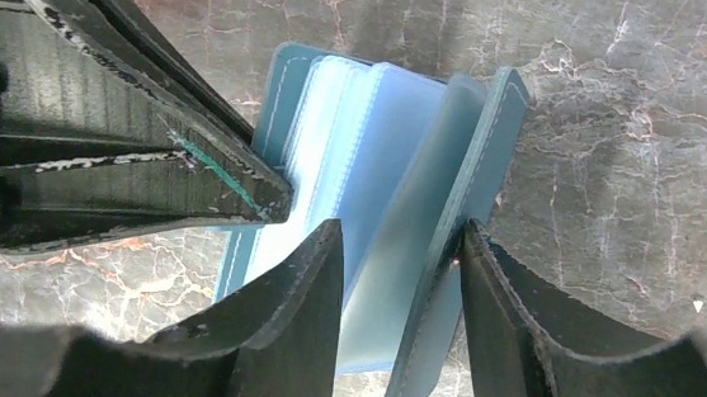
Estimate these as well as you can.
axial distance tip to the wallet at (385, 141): 1.9 cm
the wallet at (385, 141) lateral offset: 0.4 cm to the left
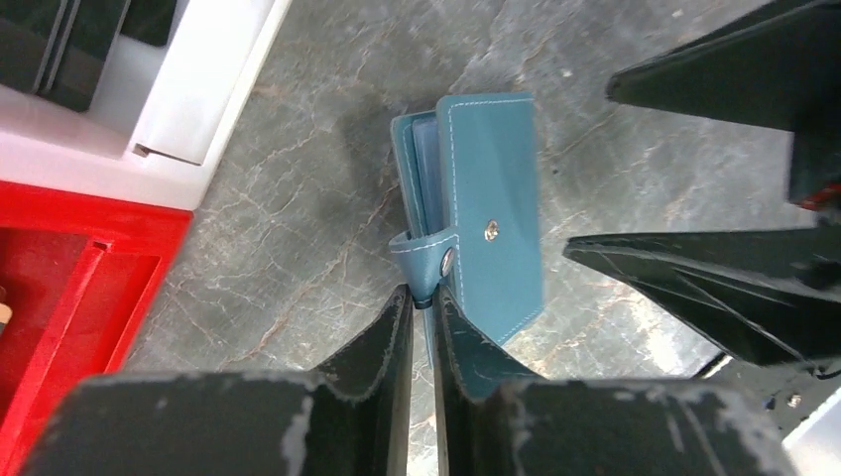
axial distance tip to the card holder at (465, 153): 3.6 cm
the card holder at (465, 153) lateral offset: 1.5 cm to the right
